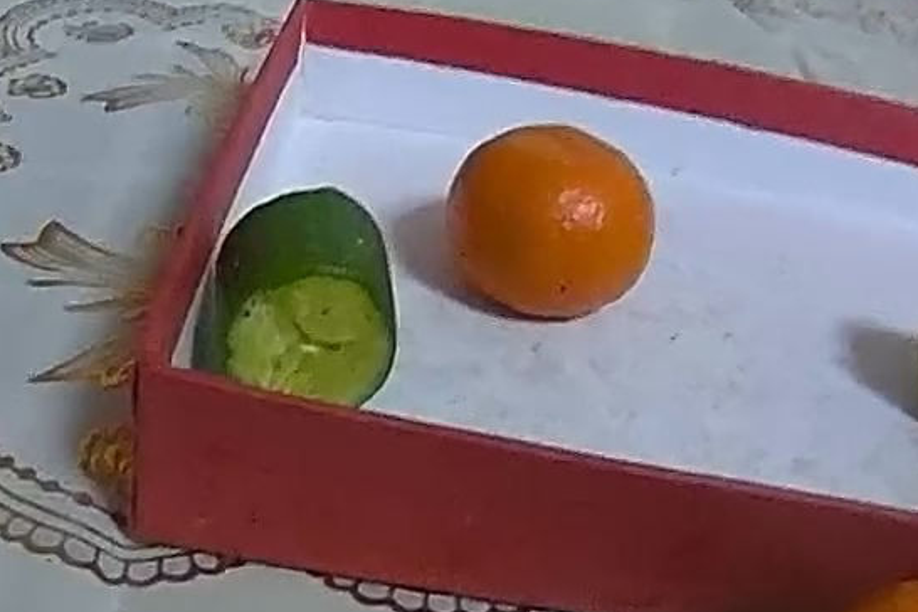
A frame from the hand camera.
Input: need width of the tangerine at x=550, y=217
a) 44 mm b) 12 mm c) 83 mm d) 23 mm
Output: a
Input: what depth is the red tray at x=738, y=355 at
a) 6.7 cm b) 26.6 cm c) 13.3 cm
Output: b
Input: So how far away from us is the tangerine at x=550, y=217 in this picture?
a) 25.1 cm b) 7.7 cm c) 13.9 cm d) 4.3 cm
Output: a
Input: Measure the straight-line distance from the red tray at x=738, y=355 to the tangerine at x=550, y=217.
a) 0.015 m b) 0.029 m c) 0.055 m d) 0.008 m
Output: c
